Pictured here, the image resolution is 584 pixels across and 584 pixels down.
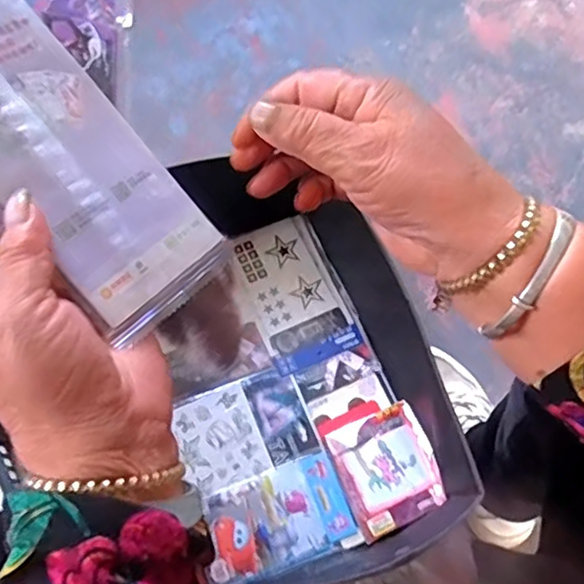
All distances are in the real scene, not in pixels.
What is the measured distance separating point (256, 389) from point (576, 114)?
0.660 meters

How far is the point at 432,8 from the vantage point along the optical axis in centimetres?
107.0

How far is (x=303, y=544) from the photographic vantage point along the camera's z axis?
2.221 feet

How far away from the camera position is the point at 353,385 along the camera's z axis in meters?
0.753

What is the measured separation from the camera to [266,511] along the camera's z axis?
0.686 metres

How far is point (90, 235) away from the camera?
267mm

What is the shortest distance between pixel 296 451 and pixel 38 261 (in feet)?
1.717

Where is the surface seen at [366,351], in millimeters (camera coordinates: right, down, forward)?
(93, 74, 769)

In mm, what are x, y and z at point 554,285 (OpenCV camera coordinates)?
(105, -3, 247)

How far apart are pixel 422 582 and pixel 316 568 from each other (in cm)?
12.4

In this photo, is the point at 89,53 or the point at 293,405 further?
the point at 293,405

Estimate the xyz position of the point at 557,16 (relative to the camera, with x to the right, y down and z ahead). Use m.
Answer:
(0.451, -0.468, 1.052)

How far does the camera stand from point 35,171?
10.35 inches

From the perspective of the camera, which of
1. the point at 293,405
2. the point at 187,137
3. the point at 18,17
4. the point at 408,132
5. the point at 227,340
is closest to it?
the point at 408,132

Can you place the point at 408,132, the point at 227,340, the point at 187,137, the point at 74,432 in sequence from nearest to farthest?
the point at 74,432 → the point at 408,132 → the point at 227,340 → the point at 187,137

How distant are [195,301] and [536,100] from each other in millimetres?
815

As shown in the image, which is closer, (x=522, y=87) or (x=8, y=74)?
(x=8, y=74)

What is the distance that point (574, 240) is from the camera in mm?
256

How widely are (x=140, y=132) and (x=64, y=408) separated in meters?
0.777

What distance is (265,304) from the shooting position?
2.580ft

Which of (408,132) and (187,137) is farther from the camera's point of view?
(187,137)

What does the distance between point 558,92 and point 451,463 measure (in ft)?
2.103

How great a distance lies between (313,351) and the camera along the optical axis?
76.7 cm
